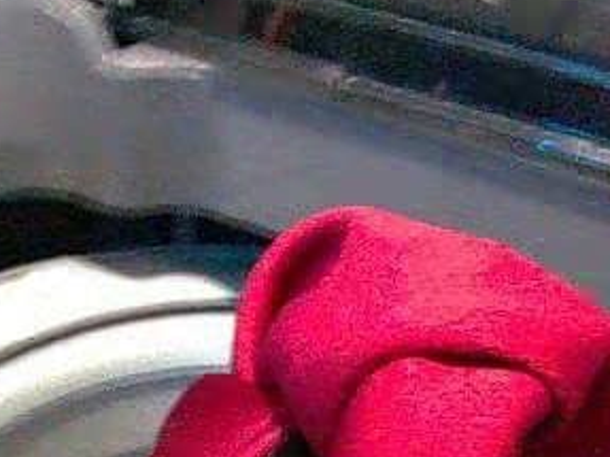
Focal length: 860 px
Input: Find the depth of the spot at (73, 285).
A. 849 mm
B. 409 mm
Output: B
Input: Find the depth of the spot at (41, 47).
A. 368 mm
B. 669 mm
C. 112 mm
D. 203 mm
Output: A
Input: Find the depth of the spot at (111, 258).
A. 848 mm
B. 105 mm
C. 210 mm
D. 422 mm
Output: D
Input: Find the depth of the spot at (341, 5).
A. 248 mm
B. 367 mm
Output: B
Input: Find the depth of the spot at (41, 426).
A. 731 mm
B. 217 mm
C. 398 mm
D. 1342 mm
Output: C
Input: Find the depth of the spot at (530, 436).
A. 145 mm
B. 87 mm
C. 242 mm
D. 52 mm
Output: B
